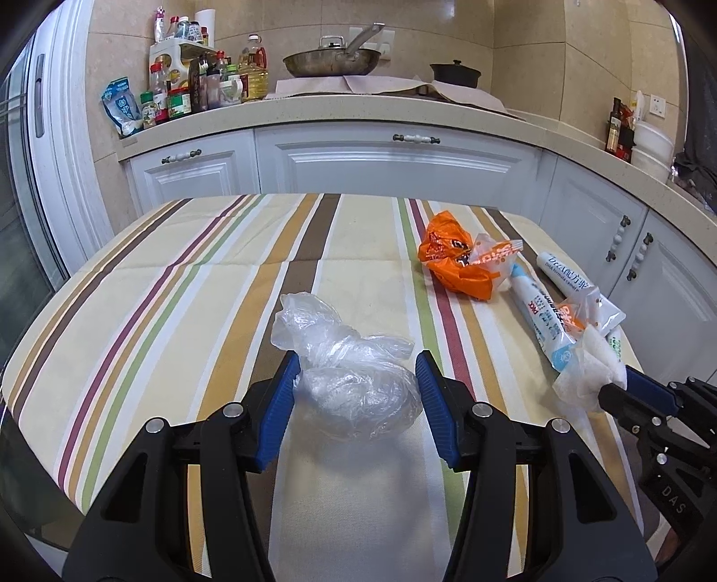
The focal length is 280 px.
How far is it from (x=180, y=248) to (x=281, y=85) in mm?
603

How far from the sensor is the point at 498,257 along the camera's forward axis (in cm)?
21.8

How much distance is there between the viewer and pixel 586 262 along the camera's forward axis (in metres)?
0.530

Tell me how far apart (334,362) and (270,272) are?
187 millimetres

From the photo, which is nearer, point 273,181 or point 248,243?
point 248,243

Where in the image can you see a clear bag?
[358,394]

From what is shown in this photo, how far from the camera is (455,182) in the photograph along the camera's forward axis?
67.8cm

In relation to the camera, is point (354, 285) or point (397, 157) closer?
point (354, 285)

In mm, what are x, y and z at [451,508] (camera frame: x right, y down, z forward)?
(50, 122, 111)

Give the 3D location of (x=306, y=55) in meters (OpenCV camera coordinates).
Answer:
(-0.159, -0.692, 0.587)

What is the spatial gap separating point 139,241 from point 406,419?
0.463 metres

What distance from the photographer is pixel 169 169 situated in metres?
0.549

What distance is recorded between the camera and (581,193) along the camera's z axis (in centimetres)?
51.3

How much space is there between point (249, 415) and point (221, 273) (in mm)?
236

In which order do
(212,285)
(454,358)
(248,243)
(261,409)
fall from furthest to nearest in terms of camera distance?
1. (248,243)
2. (212,285)
3. (454,358)
4. (261,409)

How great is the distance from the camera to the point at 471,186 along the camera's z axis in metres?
0.690

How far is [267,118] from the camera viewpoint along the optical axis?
51.9cm

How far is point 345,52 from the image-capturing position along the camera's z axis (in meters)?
0.550
